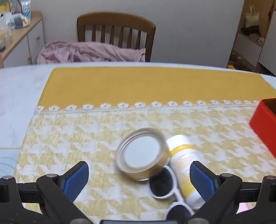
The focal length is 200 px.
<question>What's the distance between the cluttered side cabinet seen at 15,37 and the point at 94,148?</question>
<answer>About 25.7 in.</answer>
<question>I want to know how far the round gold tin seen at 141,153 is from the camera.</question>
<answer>About 10.7 in.</answer>
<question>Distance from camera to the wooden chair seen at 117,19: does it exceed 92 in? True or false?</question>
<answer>False.</answer>
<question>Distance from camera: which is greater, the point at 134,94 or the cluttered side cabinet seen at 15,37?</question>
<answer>The cluttered side cabinet seen at 15,37.</answer>
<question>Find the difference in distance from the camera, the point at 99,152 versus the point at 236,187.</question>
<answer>About 8.8 in.</answer>
